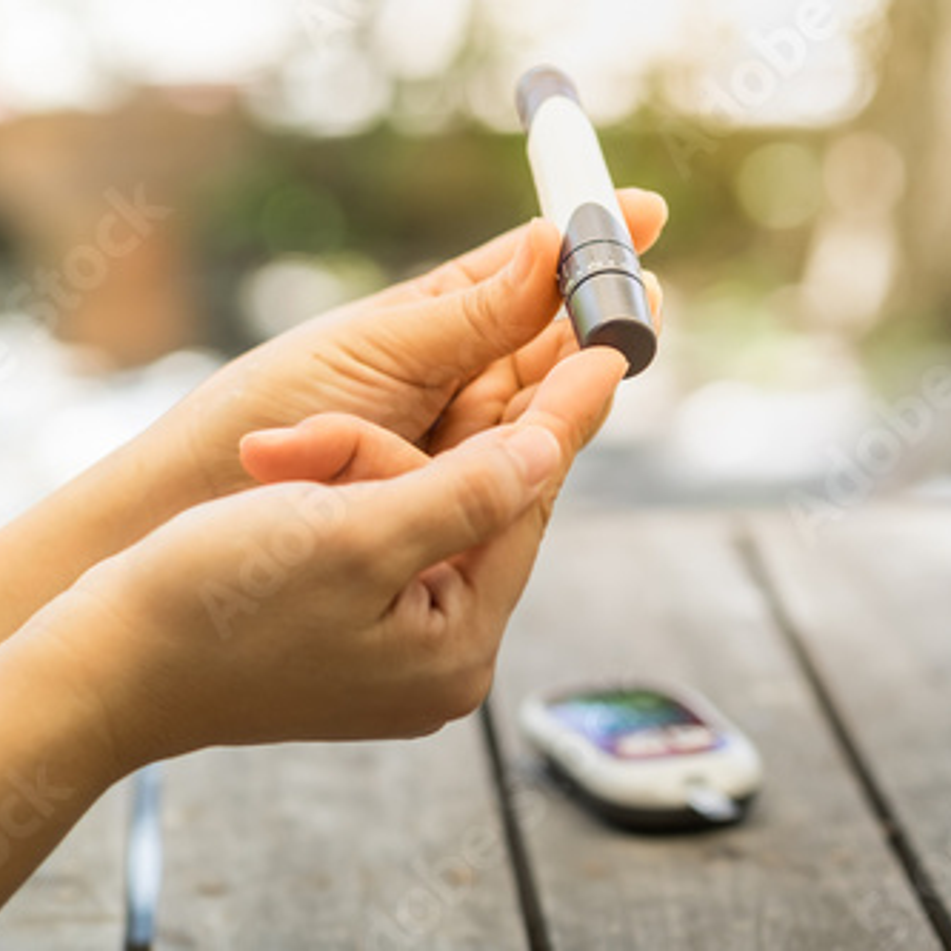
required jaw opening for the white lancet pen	1.7cm.
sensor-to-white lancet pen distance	74.7cm.
